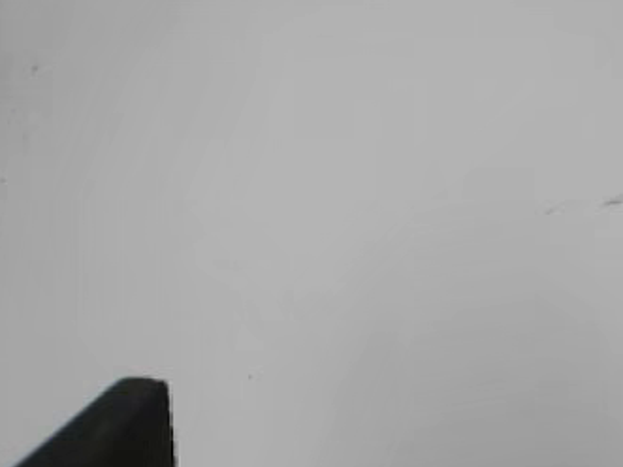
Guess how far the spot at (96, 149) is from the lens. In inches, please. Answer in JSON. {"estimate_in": 14.6}
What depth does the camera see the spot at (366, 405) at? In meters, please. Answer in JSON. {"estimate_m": 0.300}
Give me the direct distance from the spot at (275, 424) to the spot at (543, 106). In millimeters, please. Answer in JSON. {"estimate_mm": 166}
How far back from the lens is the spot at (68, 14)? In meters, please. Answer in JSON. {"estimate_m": 0.416}
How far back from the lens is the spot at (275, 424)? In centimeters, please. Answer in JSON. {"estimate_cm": 30.0}
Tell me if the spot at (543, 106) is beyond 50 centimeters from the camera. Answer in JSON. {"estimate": false}
